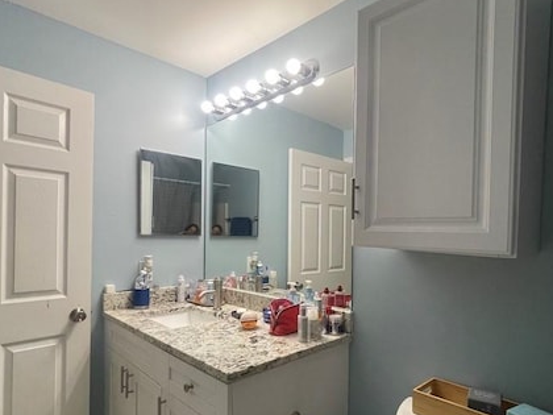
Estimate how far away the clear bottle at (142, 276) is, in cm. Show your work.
Endpoints: (144, 260), (138, 289)
Actual size ≈ 16.9 cm
Size in the image = √((144 − 138)² + (289 − 260)²) = 30 px
Focal length ≈ 340 px
Distance from the camera = focal length × actual size ÷ size in the image = 340 × 16.9 ÷ 30 = 191.5 cm
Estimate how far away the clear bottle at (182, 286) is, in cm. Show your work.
Endpoints: (182, 274), (180, 302)
Actual size ≈ 16.9 cm
Size in the image = √((182 − 180)² + (302 − 274)²) = 28 px
Distance from the camera = focal length × actual size ÷ size in the image = 340 × 16.9 ÷ 28 = 205.2 cm
